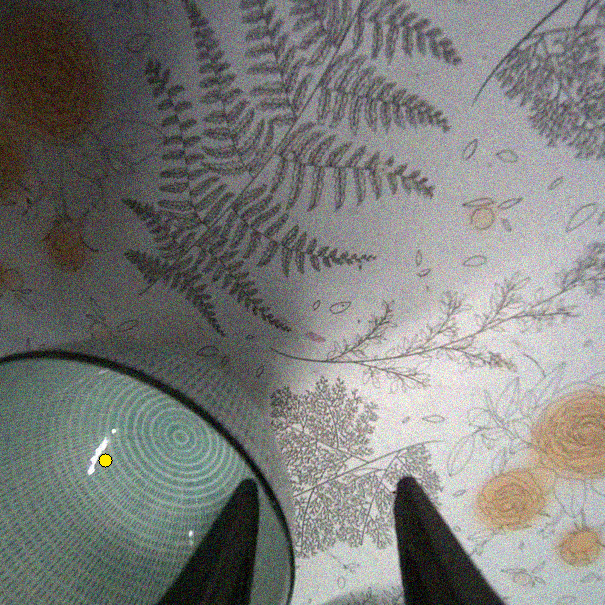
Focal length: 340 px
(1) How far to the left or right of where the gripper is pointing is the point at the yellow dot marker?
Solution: The left/right displacement of the point at the yellow dot marker relative to the tool tip is 93 mm left.
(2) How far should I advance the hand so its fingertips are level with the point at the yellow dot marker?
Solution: Moving straight along its axis, the tool tip reaches the level of the point at the yellow dot marker after 38 mm.
